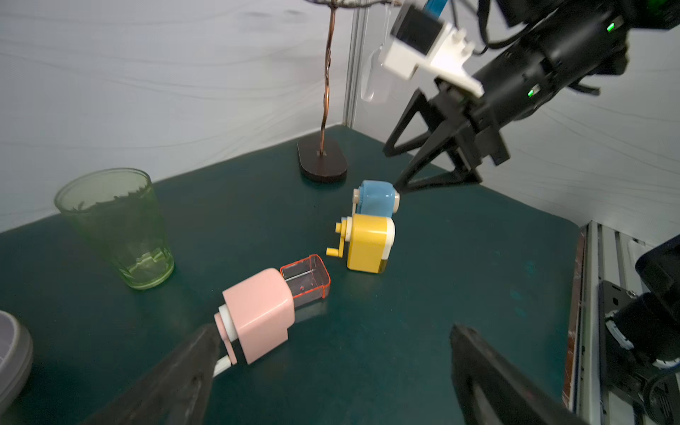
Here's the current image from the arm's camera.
more distant of pixel <346, 193> / pixel <559, 33> ... Pixel <346, 193>
pixel <556, 160> depth ... 547 mm
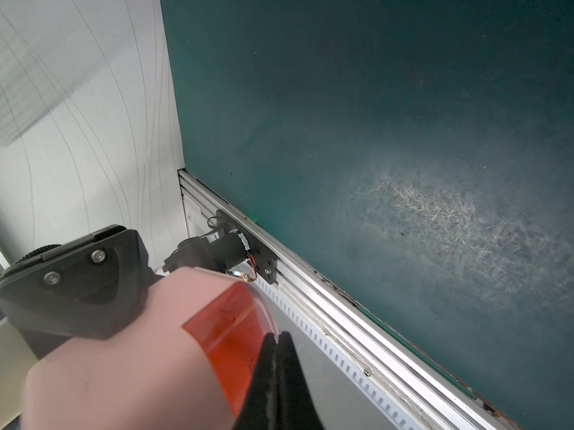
more distant of pixel <137, 63> / pixel <43, 78> ... Pixel <137, 63>
pixel <142, 150> depth ... 544 mm
